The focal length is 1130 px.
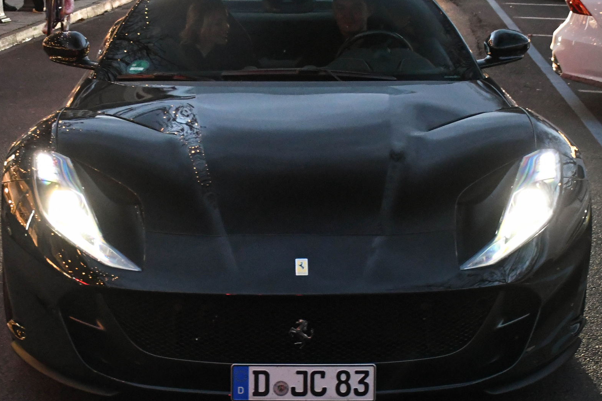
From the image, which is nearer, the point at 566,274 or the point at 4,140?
the point at 566,274

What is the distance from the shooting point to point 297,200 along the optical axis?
3.60 m

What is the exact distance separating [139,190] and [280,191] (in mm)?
451

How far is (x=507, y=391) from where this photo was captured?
359 cm

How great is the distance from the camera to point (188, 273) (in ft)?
11.0

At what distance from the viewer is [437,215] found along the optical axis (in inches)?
140

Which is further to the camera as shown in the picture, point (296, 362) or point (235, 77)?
point (235, 77)

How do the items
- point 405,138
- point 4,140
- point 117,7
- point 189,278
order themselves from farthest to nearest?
point 117,7
point 4,140
point 405,138
point 189,278

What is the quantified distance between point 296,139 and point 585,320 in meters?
1.21

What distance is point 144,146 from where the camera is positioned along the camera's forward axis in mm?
3848

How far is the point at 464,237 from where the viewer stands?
11.6ft

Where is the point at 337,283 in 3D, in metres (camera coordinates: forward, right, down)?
(3.34, 0.11, 0.25)

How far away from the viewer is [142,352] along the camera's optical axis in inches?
135

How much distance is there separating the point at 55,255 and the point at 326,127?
111cm

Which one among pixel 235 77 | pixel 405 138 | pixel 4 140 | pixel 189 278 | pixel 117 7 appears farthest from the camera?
pixel 117 7

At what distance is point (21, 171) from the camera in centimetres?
387

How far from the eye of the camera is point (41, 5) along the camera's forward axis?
17.6 metres

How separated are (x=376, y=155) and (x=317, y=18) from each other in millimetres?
1568

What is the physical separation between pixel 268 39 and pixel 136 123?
1.23m

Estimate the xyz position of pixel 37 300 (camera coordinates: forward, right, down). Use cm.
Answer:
(356, -83, 32)

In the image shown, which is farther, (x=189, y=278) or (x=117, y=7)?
(x=117, y=7)

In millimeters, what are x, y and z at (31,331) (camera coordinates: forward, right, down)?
(3631, -867, 421)

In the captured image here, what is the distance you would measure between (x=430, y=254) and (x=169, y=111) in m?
1.29
